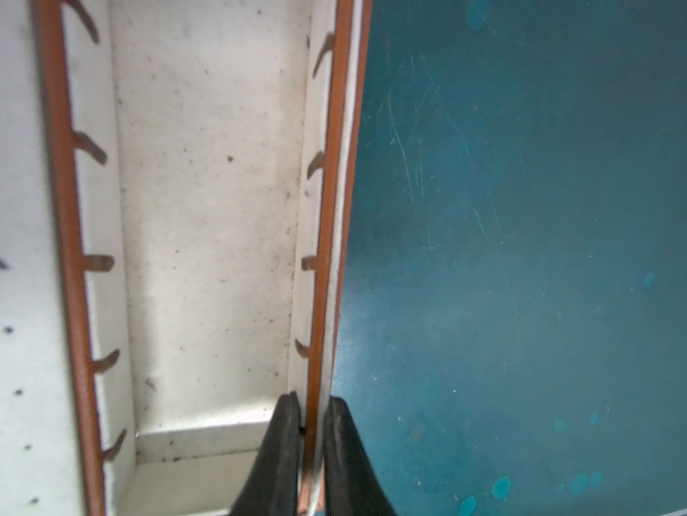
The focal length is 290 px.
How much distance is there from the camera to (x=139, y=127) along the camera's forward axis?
0.261ft

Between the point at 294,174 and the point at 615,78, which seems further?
the point at 615,78

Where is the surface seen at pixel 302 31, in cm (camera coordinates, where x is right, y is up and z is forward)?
(-1.3, 6.3, 8.4)

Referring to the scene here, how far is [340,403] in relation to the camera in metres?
0.088

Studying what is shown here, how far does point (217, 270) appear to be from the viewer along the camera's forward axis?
98mm

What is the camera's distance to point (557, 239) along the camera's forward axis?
18.4cm

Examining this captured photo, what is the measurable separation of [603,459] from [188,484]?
1.003 feet

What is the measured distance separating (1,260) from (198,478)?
0.085 meters

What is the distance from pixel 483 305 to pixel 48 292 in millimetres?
190

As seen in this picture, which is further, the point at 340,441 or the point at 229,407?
the point at 229,407

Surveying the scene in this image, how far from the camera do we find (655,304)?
0.228 meters

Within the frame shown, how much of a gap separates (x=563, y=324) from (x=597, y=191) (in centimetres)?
7.9

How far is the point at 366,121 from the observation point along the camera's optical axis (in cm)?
13.1

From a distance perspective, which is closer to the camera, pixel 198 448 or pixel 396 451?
pixel 198 448

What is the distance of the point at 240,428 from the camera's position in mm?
104

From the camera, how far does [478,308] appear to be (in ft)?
0.581

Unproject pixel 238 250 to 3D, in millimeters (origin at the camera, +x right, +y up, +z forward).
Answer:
(-37, 3, 98)
